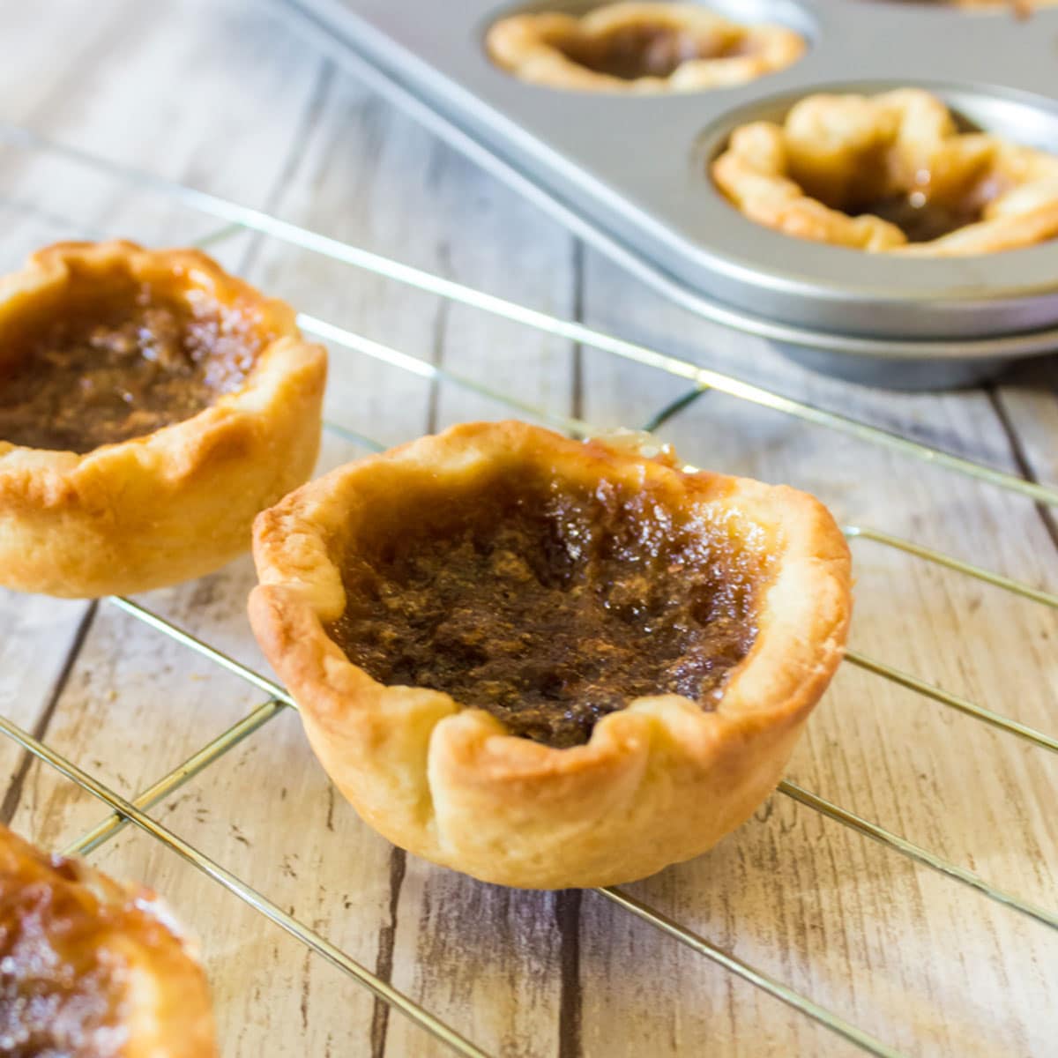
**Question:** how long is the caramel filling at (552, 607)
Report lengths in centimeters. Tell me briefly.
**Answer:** I'd say 5.0 centimetres.

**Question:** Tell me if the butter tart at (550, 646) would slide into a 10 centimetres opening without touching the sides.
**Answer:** Yes

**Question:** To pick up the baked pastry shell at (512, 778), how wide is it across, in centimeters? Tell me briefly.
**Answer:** That'd be about 6.1 centimetres.

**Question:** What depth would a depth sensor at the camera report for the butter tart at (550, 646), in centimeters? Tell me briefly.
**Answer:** 23.7 centimetres, roughly.

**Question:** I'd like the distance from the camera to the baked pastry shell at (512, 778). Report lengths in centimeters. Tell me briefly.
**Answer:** 21.1 centimetres.

